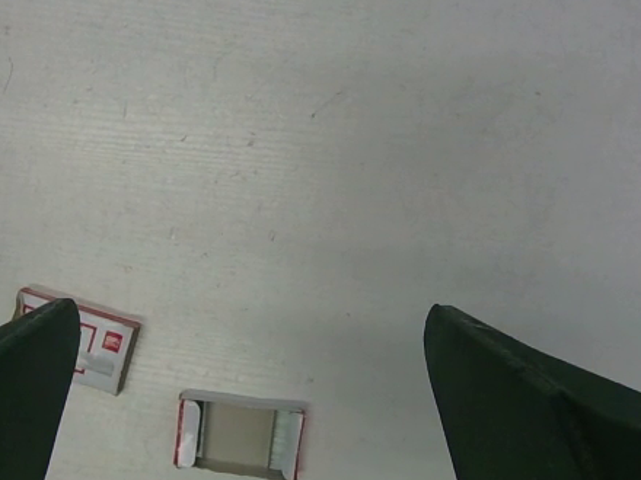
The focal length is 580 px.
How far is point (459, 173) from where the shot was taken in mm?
313

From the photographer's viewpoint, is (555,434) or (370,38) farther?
(370,38)

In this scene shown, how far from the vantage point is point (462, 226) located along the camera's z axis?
1.033 feet

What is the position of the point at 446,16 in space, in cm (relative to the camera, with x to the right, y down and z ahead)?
(6.6, -11.8, 31.0)

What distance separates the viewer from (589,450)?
8.0 centimetres

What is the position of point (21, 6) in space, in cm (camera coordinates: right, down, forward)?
(-16.4, -12.8, 29.7)

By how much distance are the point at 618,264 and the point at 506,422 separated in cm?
25.0

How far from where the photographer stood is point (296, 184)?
30.9cm

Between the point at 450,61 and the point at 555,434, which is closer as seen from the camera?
the point at 555,434

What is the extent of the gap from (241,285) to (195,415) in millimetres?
73

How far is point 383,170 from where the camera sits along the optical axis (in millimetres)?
311

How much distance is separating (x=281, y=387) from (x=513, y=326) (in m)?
0.13

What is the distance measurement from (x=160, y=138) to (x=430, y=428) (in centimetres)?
21.5

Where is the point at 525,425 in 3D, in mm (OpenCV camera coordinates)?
(33, 31, 98)

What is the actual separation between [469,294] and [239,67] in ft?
0.57

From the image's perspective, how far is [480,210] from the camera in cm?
31.5

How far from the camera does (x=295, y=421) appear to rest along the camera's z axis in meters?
0.30

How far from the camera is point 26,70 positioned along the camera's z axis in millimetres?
299

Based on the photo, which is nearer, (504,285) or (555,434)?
(555,434)

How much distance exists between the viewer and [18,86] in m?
0.30

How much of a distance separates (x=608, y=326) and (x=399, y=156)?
144 millimetres
